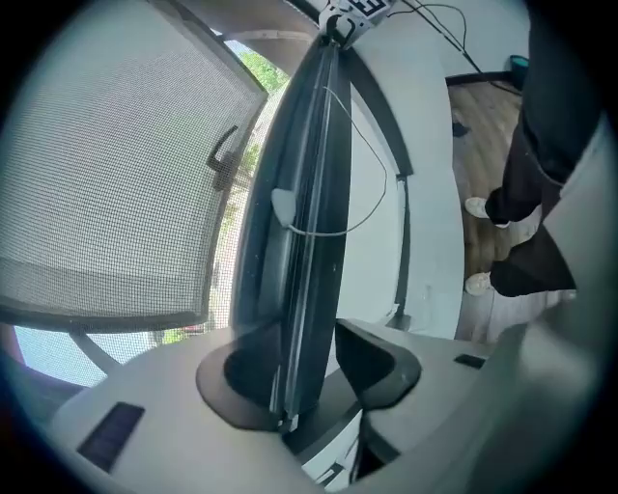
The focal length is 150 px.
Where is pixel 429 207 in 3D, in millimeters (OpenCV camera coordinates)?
(685, -220, 686)

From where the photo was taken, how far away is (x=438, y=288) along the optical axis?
2.021ft

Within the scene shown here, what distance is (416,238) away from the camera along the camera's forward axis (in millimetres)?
706

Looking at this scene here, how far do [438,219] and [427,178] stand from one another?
0.27 meters

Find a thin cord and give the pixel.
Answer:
(385, 180)

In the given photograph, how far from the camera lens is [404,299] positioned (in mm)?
696

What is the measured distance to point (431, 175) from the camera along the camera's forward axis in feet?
2.26

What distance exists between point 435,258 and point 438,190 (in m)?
0.40

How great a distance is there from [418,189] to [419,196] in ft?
0.15

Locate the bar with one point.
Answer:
(312, 192)

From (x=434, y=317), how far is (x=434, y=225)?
20.20 inches

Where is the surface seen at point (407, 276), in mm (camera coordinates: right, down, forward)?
(534, 167, 707)

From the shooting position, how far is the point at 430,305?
0.63 metres

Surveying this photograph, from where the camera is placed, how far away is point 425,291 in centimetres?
65.1

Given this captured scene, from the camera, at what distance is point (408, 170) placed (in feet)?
2.48

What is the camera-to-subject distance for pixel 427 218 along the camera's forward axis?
0.69 metres

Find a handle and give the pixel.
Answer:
(223,159)
